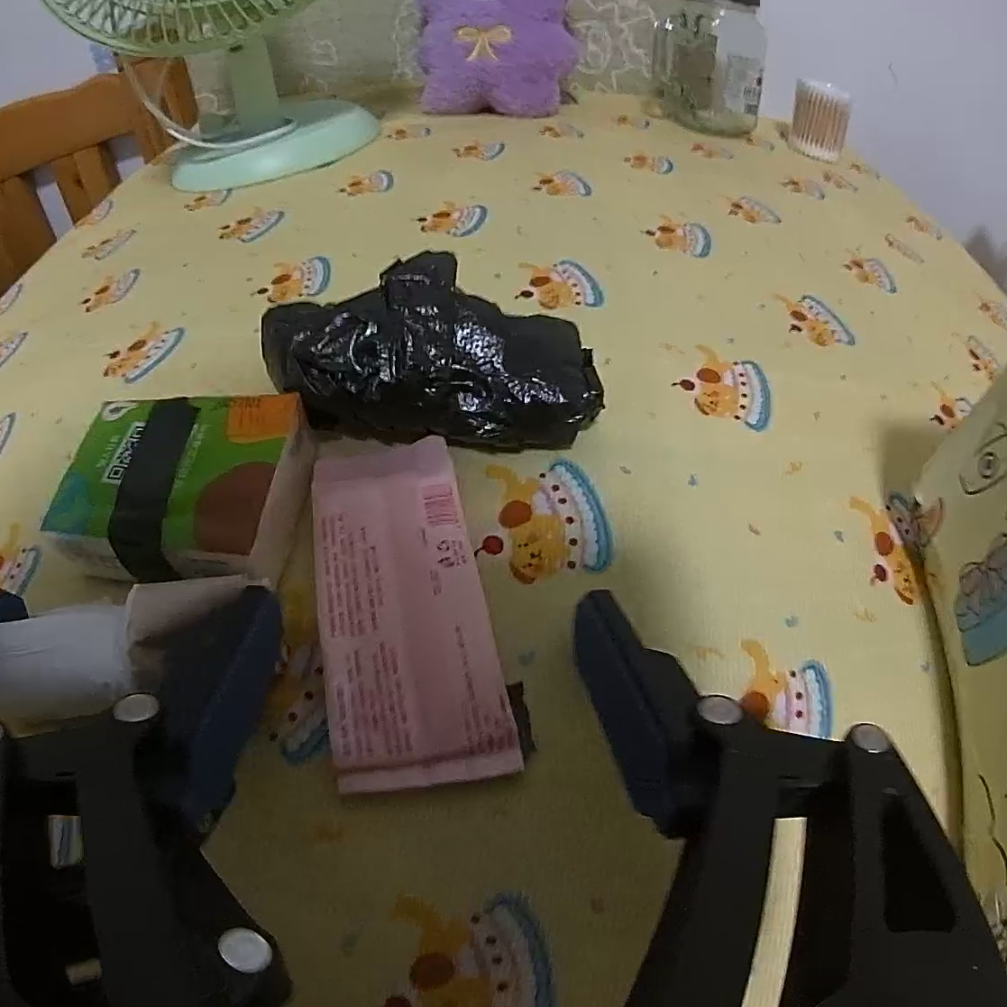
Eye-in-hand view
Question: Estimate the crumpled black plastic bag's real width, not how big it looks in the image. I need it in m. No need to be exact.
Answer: approximately 0.06 m

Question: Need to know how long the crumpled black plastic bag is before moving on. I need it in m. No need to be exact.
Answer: approximately 0.10 m

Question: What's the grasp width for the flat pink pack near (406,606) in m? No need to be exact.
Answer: approximately 0.04 m

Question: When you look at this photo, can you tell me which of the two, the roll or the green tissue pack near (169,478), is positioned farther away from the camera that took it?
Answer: the green tissue pack

